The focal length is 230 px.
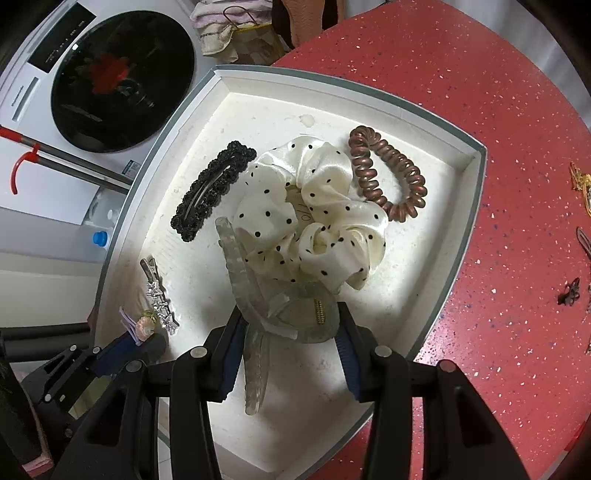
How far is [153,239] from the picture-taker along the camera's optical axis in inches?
6.59

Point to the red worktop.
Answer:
[517,332]

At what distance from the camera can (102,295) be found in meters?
0.147

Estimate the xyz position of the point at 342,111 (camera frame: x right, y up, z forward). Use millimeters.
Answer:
(37, 100, 135)

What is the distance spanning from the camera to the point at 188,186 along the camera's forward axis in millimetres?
164

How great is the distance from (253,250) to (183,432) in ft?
0.274

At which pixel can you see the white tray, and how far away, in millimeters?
(469, 236), 86 millimeters

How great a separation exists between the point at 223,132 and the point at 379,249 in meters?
0.147

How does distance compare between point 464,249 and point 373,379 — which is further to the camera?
point 464,249

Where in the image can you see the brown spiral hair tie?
(388,177)

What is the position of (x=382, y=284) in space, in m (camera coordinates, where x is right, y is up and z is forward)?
(0.054, -0.018, 0.124)

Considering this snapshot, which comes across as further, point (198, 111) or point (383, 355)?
point (198, 111)

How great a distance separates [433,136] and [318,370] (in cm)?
16.3

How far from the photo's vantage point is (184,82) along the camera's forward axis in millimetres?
561

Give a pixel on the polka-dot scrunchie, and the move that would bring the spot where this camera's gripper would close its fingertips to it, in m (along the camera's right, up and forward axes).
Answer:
[314,207], offset (0.012, 0.060, -0.016)

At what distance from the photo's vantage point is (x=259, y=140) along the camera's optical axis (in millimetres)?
152

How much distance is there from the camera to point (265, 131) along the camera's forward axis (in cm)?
15.2

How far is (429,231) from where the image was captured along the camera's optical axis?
120 mm

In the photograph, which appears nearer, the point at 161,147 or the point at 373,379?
the point at 373,379

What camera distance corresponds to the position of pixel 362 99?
0.115m

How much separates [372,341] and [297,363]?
0.212 ft
